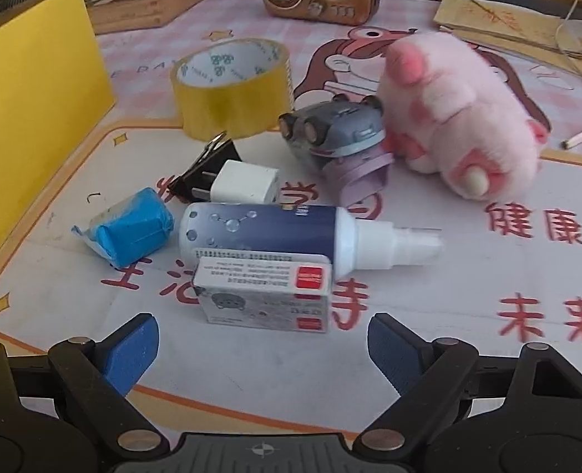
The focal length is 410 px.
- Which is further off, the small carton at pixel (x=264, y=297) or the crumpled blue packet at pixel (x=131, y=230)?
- That's the crumpled blue packet.
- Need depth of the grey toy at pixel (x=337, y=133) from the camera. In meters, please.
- Depth: 0.193 meters.
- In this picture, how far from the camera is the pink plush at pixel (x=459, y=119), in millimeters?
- The depth is 191 millimeters.
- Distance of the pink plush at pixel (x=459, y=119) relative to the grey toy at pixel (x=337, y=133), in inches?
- Close to 2.5 inches.
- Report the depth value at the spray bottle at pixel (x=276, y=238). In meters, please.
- Approximately 0.174 meters.
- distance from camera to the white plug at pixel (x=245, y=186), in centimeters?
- Its depth is about 20.2 centimeters.
